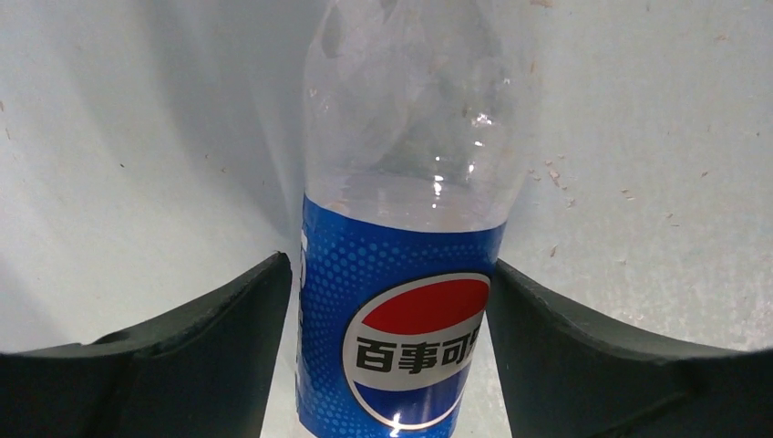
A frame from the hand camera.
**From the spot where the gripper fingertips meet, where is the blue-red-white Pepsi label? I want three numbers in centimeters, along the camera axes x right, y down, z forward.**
(0.4, 0.0, -4.0)

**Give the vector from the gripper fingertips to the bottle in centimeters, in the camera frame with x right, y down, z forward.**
(1.1, -4.1, -1.2)

